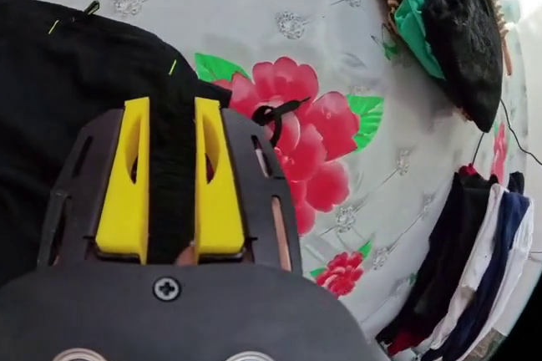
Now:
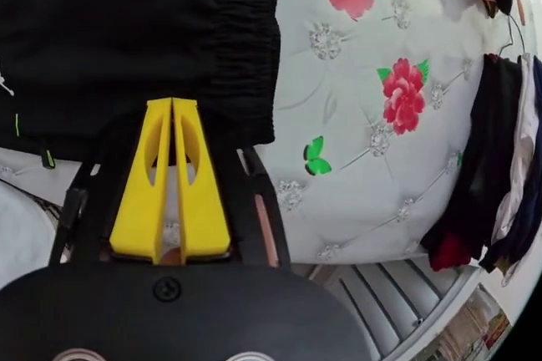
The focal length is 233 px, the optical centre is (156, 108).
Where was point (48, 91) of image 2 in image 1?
hidden
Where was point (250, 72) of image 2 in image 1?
hidden
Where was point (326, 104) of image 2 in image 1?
hidden
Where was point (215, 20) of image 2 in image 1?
hidden
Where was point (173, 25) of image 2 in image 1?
hidden
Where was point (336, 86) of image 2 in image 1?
hidden
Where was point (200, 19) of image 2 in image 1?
hidden
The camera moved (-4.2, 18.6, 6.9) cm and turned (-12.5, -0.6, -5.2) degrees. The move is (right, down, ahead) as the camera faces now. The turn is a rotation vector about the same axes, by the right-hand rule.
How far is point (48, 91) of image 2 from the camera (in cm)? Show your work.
In image 1: hidden, so can't triangulate
Depth by eye ≈ 17.6 cm
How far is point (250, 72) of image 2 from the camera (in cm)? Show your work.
In image 1: hidden, so can't triangulate
Depth by eye ≈ 15.9 cm
